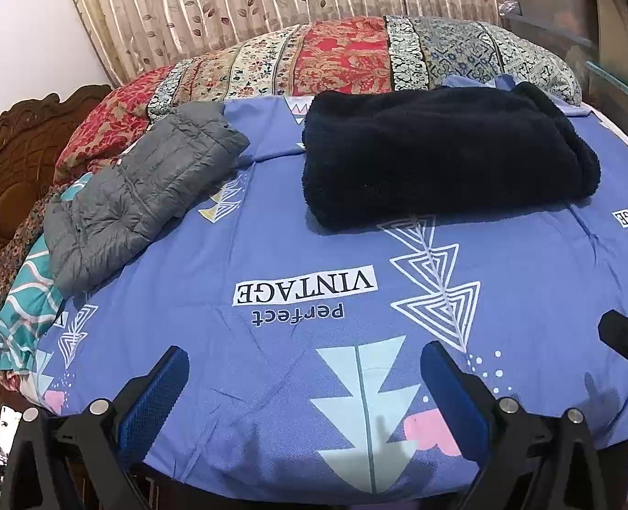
further back: the spot at pixel 501,144 or the spot at pixel 162,262: the spot at pixel 162,262
farther target (the spot at pixel 80,310, the spot at pixel 494,109): the spot at pixel 80,310
nearer to lens (the spot at pixel 432,161 / the spot at pixel 355,412): the spot at pixel 355,412
